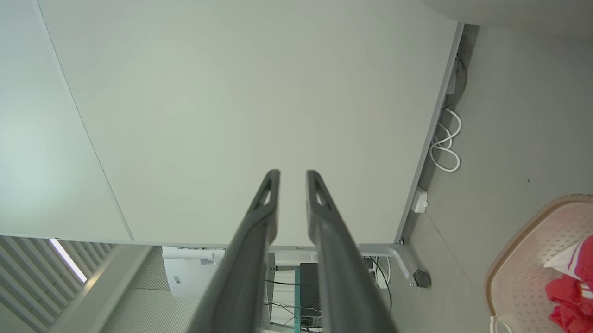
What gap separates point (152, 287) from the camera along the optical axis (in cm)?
291.3

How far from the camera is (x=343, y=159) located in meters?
0.80

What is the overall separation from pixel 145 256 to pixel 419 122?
145.93 inches

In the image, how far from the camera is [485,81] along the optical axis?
605mm

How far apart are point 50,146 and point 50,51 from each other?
0.35 m

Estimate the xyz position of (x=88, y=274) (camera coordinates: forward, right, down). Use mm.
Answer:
(2638, -2465, 1313)

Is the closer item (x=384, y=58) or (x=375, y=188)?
(x=384, y=58)

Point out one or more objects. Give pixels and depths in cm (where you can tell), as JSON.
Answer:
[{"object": "basket", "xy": [524, 259], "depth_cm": 37.1}, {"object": "clothing", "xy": [570, 291]}]

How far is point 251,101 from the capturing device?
0.70 meters

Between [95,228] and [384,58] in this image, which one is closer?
[384,58]

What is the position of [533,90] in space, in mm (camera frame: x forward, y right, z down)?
(468, 527, -166)

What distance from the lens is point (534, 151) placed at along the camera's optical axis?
46.8cm

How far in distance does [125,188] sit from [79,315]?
2794mm

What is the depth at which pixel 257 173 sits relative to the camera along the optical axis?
83.2 centimetres

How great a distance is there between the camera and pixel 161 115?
0.72m

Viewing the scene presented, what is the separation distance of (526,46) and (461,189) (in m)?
0.41

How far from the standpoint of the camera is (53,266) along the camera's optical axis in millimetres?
2237
